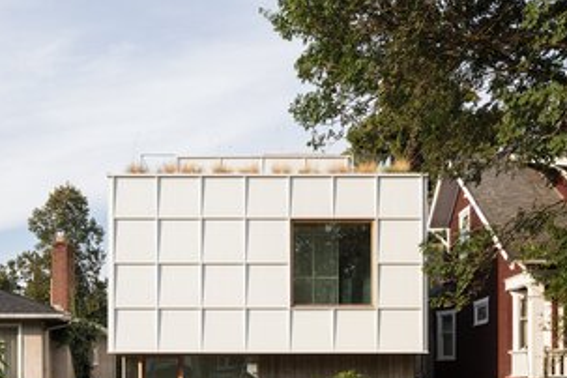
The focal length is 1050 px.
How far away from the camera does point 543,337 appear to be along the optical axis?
24.7 meters

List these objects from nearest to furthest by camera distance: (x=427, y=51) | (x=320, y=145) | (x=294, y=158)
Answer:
(x=427, y=51) → (x=320, y=145) → (x=294, y=158)

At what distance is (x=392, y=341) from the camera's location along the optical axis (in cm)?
2351

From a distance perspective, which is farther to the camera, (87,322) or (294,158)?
(87,322)

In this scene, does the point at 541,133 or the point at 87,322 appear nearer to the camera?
the point at 541,133

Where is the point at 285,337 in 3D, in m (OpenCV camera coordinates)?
(0.04, 3.32, 23.42)

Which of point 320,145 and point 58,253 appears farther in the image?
point 58,253

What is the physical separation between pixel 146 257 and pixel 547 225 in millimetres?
9920

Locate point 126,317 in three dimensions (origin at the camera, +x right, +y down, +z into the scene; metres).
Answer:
(-3.51, 2.86, 23.28)

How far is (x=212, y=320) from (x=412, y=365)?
4.70 m

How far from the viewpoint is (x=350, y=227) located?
2406 centimetres

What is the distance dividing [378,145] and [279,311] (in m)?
4.91

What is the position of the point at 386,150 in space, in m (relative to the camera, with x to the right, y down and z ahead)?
(3.27, -1.21, 34.01)

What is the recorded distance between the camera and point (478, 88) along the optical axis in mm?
17271

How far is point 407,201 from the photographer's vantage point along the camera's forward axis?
2390 centimetres

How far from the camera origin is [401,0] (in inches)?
594

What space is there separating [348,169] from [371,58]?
8.86 meters

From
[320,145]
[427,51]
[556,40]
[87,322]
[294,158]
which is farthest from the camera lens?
[87,322]

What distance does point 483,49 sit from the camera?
1624 centimetres

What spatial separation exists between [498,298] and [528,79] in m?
12.6

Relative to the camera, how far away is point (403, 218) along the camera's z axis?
23.9m

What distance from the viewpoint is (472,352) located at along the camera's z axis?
29.4m

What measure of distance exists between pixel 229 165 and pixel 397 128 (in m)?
5.85
